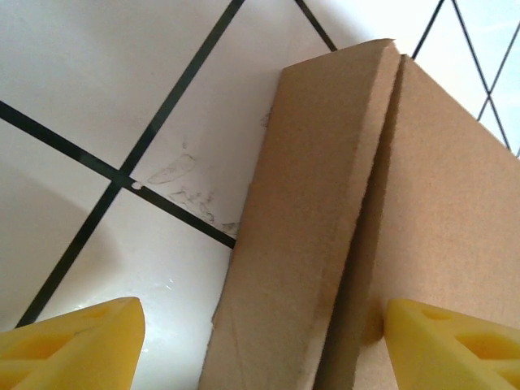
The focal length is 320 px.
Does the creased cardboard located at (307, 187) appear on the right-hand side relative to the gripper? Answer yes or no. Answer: Yes.
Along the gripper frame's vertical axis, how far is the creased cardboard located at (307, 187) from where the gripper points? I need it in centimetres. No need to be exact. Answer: It's 3 cm up.
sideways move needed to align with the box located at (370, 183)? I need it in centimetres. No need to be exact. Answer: Should be 3 cm right.
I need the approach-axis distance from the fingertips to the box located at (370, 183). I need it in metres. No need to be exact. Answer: Approximately 0.02 m.
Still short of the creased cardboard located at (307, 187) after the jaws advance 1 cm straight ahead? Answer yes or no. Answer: Yes.
